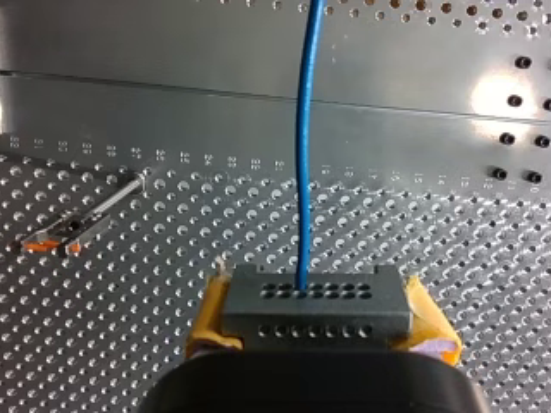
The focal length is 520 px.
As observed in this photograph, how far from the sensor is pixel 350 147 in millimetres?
432

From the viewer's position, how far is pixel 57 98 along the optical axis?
0.435 meters

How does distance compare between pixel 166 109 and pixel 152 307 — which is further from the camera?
pixel 152 307

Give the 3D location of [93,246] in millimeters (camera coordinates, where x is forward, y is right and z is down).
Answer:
(470, -160, 36)

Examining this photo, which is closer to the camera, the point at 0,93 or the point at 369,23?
the point at 369,23

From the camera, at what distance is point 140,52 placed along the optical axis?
0.422 m

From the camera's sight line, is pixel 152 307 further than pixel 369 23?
Yes

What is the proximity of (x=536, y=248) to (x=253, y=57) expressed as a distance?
0.295 m

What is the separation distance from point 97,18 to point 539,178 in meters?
0.379

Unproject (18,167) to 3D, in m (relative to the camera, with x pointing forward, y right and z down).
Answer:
(0.454, -0.216, -0.032)

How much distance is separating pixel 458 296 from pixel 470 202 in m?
0.090

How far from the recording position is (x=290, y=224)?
1.491 feet

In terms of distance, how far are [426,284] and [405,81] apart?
18.2 cm

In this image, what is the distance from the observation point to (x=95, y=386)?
0.510 meters

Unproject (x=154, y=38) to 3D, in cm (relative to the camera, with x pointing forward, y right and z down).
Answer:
(41.8, -9.4, -13.1)

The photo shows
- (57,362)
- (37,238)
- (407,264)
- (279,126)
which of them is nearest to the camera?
(37,238)

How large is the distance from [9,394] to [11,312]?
0.299 feet

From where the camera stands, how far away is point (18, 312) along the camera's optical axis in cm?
49.1

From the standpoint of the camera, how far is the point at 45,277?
1.577 feet

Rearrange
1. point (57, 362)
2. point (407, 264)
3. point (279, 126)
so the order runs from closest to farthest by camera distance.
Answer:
1. point (279, 126)
2. point (407, 264)
3. point (57, 362)

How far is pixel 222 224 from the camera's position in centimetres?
45.8

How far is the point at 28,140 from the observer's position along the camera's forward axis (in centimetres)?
44.6

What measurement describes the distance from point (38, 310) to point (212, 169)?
0.214 metres
